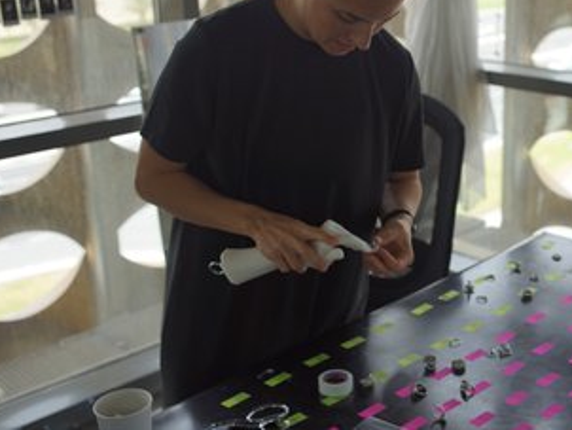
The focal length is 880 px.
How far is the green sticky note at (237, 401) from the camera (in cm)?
138.6
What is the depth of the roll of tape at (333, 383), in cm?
140.3
